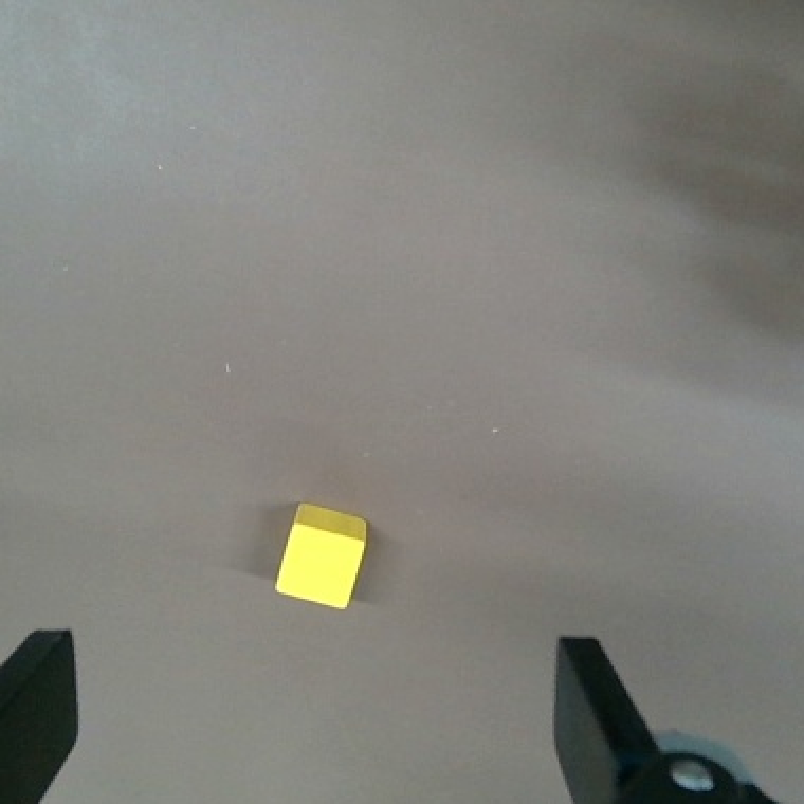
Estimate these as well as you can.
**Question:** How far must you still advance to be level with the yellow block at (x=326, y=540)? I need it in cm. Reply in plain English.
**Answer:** About 37.5cm, forward only.

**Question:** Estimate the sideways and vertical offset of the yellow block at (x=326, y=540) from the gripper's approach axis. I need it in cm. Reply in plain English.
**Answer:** Shift 2.0cm to the left and 10.6cm down.

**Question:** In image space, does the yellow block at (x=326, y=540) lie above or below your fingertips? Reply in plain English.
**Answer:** The yellow block at (x=326, y=540) appears above the fingertips in the image.

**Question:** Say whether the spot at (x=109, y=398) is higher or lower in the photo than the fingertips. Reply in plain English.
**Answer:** In the photo, the spot at (x=109, y=398) appears higher than the fingertips.

